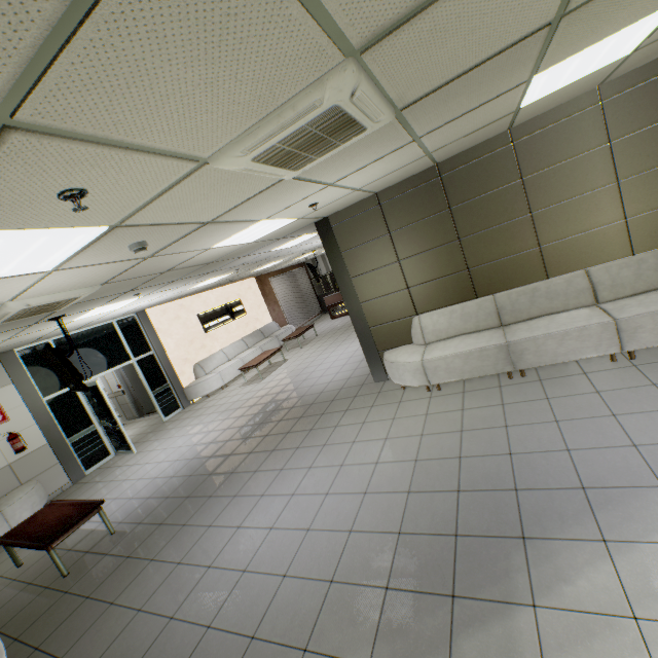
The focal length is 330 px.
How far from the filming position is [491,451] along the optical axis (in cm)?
352

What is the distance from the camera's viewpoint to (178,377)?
10.4 metres

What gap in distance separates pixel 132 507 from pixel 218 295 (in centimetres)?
868

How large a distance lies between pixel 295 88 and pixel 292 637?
3.58m

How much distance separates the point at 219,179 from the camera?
2338mm

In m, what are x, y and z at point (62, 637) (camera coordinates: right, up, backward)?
(-2.67, -3.09, -3.29)

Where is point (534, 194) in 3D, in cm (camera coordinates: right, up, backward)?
(291, 191, -467)

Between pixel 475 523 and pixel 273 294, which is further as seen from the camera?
pixel 273 294

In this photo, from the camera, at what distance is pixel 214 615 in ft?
9.47

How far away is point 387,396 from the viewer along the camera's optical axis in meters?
5.77

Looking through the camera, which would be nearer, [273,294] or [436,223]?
[436,223]

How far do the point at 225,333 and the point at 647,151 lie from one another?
12.0m

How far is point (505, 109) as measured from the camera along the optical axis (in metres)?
3.45

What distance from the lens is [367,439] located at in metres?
4.68

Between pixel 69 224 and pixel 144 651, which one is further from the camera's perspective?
pixel 144 651

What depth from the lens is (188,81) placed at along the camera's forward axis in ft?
4.18

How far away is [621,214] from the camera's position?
14.4 feet

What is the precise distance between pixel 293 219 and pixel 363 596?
4.50 metres

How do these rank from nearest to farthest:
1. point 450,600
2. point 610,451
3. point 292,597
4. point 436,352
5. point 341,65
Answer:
point 341,65, point 450,600, point 292,597, point 610,451, point 436,352

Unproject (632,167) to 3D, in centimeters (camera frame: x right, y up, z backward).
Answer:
(387, 206, -420)

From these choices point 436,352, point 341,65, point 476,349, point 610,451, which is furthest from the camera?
point 436,352

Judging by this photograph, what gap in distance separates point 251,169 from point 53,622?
199 inches

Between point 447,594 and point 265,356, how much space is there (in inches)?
352
